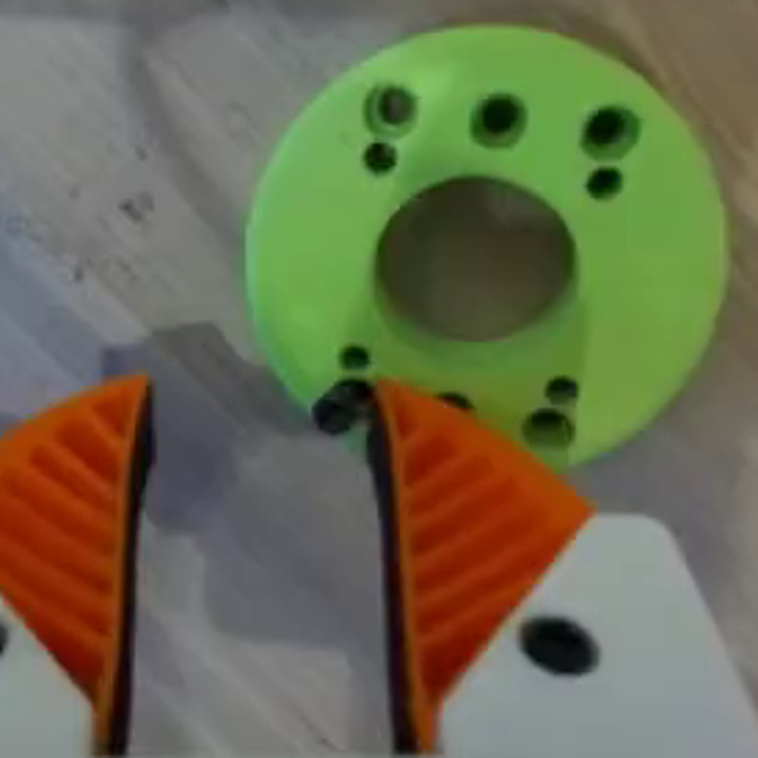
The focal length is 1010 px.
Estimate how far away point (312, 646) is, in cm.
24.7
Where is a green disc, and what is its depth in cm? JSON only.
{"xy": [494, 103], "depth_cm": 18.6}
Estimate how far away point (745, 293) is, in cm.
20.0
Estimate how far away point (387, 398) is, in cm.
18.4
